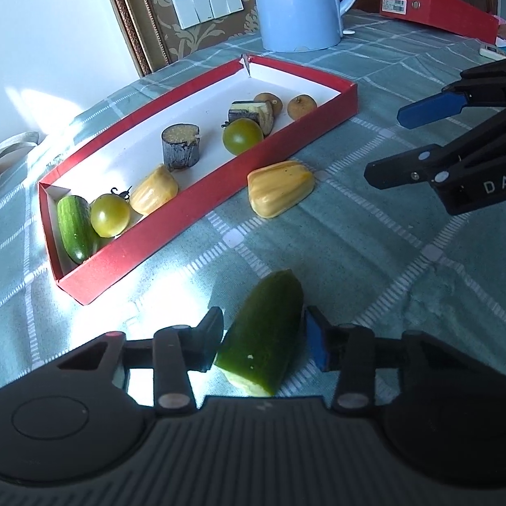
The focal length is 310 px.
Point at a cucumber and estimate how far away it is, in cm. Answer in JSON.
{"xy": [256, 349], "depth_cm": 12.5}
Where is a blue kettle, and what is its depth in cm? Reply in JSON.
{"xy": [299, 12], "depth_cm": 40.8}
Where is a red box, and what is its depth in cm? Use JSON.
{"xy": [126, 151], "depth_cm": 31.8}
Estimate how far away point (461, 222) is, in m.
0.189
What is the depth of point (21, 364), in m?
0.167
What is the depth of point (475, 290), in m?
0.155
